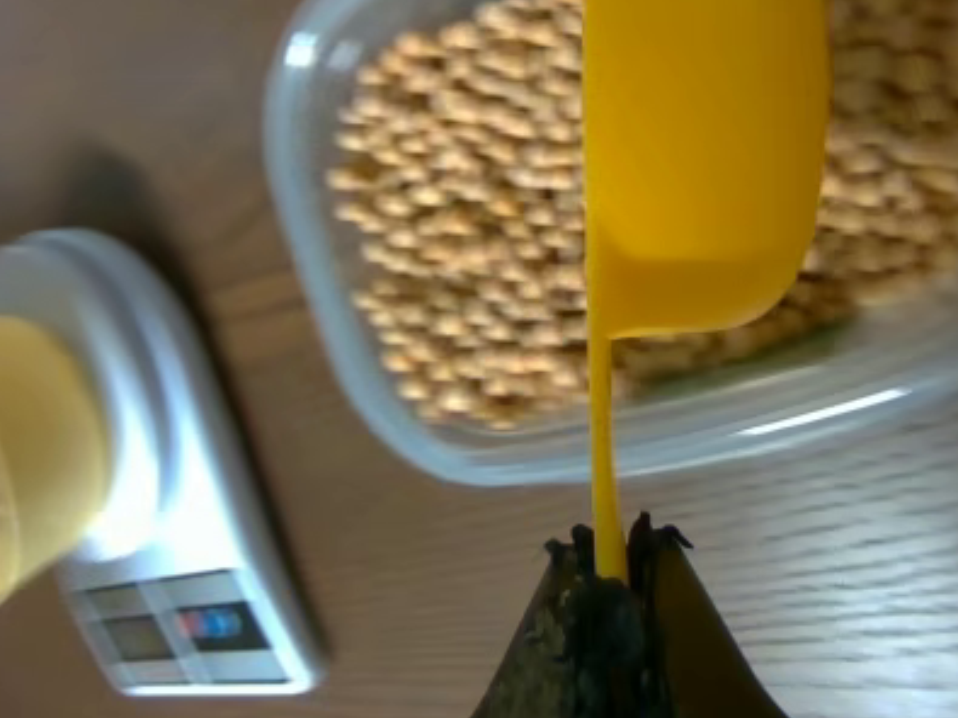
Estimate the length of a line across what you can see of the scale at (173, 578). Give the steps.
Real span ≈ 21.4 cm
Opposite edges: (41, 233), (219, 695)
Span in the image = √((219 - 41)² + (695 - 233)²) = 495 px
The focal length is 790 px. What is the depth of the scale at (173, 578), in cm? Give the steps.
Distance = focal length · real span / span in the image = 790 · 21.4 / 495 = 34.2 cm
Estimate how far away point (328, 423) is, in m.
0.303
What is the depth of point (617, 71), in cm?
10.0
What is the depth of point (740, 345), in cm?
16.1
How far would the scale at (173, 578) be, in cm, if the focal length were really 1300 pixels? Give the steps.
Distance = focal length · real span / span in the image = 1300 · 21.4 / 495 = 56.2 cm
